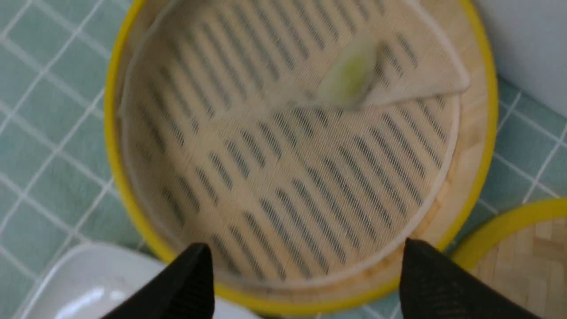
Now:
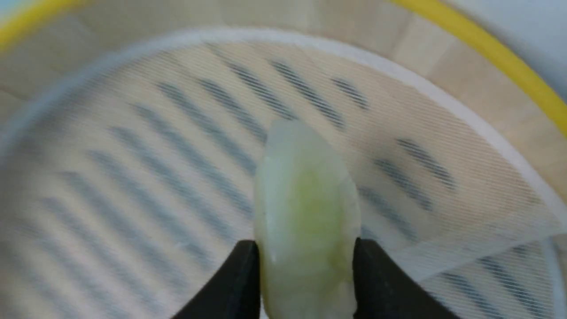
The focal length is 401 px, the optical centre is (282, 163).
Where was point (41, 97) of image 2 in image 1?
out of view
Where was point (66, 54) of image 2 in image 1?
out of view
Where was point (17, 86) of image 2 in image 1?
out of view
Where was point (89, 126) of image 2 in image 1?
out of view
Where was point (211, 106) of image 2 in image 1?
out of view
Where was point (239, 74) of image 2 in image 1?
out of view
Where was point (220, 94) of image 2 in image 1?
out of view
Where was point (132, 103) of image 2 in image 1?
out of view
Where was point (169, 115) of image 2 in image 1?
out of view
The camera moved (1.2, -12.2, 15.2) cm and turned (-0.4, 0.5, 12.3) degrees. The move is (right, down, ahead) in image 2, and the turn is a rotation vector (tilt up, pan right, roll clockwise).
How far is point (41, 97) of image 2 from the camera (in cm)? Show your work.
Match in image 1: out of view, so can't triangulate
Depth ≈ 19.7 cm
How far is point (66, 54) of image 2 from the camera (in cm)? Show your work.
Match in image 1: out of view, so can't triangulate
Depth ≈ 20.0 cm
